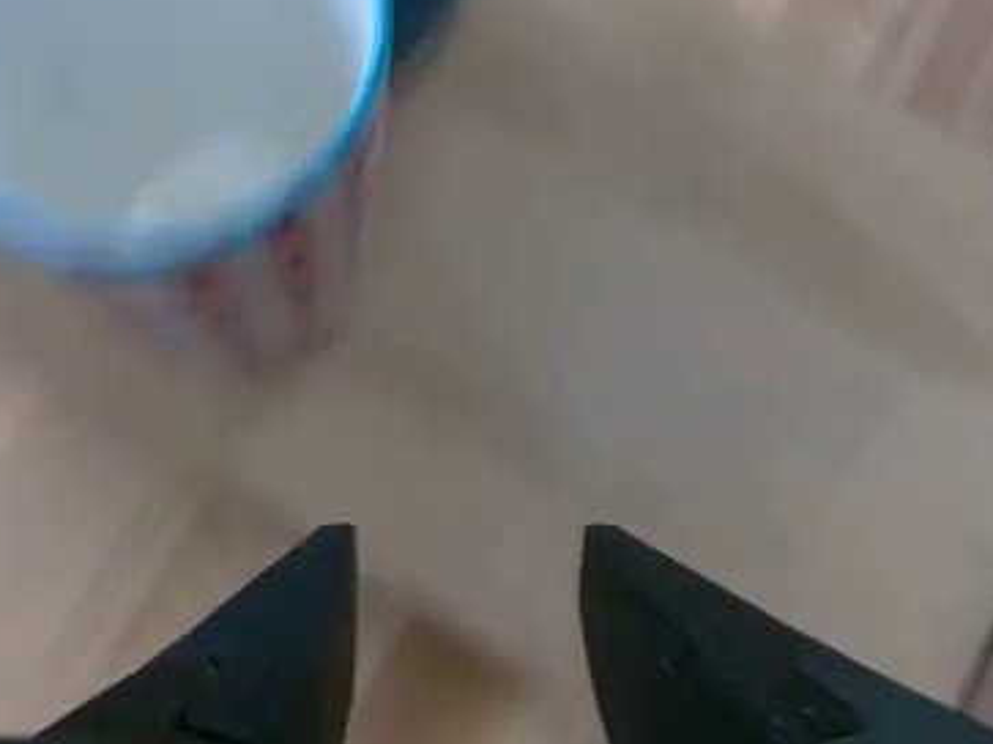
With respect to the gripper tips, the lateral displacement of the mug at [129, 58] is 0.054 m left.
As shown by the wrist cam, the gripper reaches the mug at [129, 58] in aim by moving up.
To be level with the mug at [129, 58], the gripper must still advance 0.057 m.
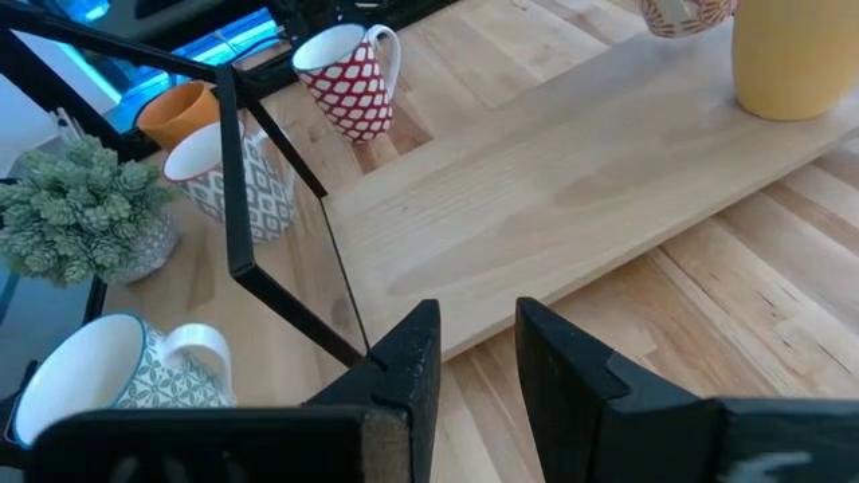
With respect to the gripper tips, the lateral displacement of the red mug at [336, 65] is 0.111 m left.
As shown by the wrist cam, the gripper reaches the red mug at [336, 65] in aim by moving up.
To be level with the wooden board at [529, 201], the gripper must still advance 0.219 m.
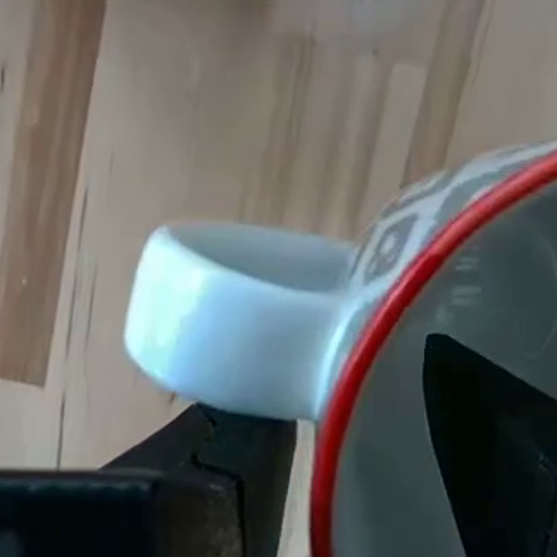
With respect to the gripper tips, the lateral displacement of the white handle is 0.019 m left.
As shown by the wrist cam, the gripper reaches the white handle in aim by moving up.
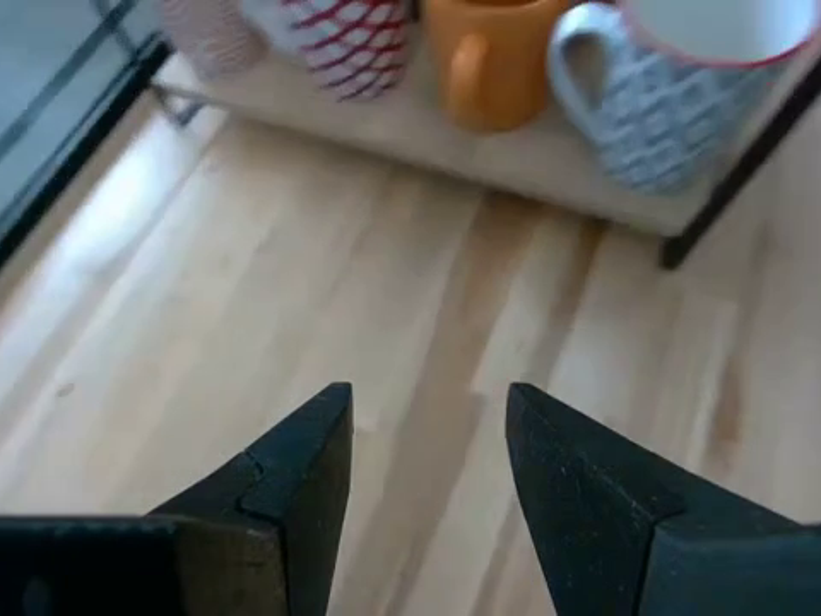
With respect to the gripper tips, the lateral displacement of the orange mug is 0.041 m right.
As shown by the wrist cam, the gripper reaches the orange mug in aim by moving up.
